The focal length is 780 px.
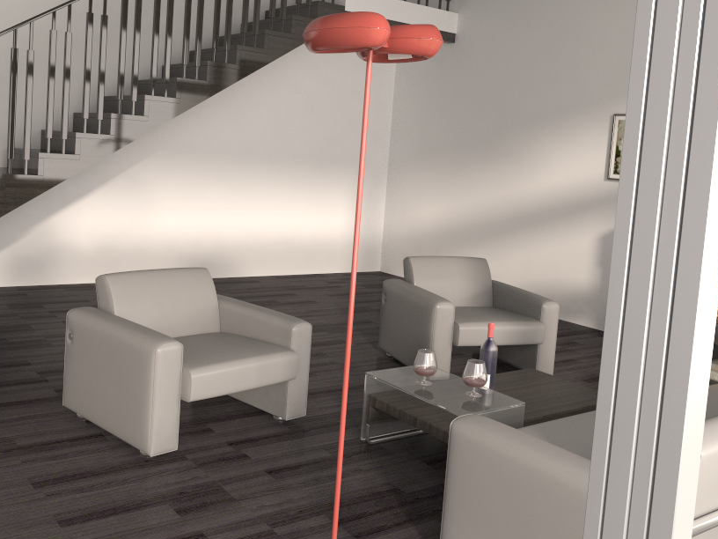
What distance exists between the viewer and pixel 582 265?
282 inches

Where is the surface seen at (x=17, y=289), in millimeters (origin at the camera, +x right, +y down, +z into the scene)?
(-3012, 172, 6896)

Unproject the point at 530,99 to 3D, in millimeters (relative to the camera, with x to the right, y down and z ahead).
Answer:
(1680, -1670, 7559)

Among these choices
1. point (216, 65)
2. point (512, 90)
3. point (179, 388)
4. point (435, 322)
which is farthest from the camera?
point (512, 90)

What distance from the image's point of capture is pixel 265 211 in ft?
27.7

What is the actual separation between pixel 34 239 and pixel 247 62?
250cm

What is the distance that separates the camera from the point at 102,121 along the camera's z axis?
6.43m

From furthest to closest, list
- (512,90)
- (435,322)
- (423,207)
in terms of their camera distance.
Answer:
(423,207) > (512,90) > (435,322)

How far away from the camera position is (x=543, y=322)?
5.19 metres

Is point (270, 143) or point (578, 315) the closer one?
point (578, 315)

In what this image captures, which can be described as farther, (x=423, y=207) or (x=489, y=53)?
(x=423, y=207)

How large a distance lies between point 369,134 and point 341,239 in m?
1.28

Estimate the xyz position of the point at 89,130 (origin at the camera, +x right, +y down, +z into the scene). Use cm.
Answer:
(-234, -120, 670)

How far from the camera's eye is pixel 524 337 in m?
5.07

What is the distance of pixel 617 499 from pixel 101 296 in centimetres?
323

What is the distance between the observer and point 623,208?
1.22 m

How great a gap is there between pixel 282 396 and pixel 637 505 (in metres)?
2.96

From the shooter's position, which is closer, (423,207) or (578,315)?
(578,315)

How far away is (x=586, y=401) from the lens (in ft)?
13.2

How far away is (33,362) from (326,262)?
4.56 m

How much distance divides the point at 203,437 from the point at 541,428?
1.66 m

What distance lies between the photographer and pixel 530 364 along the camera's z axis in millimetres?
5293

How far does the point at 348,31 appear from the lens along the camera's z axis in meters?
2.00
